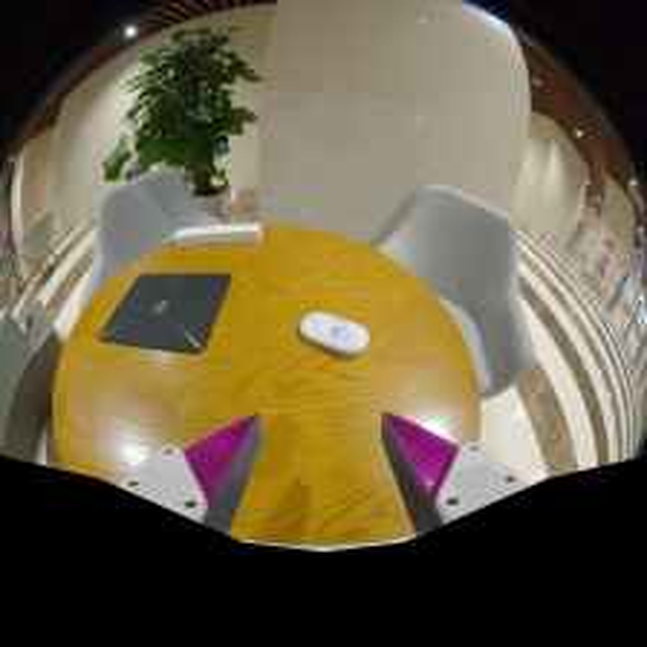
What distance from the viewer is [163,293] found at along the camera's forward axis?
42.7 cm

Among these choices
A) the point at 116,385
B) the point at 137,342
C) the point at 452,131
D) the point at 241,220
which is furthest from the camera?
the point at 241,220

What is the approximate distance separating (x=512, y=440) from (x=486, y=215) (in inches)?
49.81

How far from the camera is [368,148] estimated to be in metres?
0.847

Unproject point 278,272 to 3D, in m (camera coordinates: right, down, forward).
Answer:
(-0.091, -0.100, 0.499)

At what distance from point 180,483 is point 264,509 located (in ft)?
0.657

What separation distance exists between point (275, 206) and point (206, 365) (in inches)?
33.72

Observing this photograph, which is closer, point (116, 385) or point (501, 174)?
point (116, 385)

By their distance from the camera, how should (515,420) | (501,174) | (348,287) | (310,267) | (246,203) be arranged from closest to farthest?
(348,287) < (310,267) < (501,174) < (515,420) < (246,203)

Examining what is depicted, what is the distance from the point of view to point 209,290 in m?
0.441

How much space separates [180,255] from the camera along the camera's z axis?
52.7cm

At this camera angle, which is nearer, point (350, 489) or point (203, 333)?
point (350, 489)

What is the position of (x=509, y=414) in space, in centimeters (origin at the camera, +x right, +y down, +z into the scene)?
(117.2, 58.0, 118.5)

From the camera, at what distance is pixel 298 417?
296 millimetres

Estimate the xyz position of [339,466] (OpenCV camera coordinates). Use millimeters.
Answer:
(18, 164, 255)

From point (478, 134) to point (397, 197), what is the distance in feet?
1.971

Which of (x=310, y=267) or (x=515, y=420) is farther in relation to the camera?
(x=515, y=420)

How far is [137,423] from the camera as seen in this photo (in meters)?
0.249

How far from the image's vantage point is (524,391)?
1.300 metres

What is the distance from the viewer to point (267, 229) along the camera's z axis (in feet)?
2.086

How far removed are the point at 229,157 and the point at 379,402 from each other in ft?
12.375

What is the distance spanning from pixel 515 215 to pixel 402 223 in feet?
14.125

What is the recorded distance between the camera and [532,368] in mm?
1447
